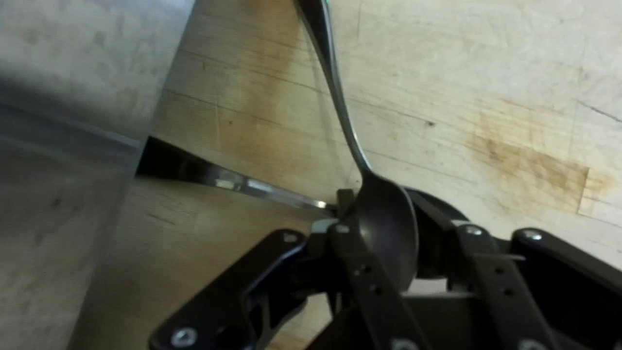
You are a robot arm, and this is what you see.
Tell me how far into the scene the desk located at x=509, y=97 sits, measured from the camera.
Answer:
~18.2 centimetres
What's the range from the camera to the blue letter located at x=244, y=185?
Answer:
blue letter not visible
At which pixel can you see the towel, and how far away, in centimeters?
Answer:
towel not visible
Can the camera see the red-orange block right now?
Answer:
no
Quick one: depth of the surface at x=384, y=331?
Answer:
~7.3 centimetres
